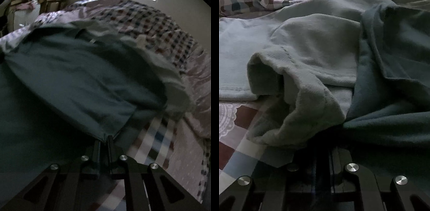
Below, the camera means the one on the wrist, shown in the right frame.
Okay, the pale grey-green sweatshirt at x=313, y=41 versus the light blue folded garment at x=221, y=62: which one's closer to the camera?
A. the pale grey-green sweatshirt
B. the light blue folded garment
A

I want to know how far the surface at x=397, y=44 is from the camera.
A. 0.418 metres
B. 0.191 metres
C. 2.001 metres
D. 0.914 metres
B

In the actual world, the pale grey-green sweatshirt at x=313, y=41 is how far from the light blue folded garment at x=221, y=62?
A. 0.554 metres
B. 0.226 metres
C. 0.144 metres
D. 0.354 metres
C

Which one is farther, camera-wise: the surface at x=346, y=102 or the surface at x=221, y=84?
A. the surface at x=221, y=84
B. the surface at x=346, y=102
A

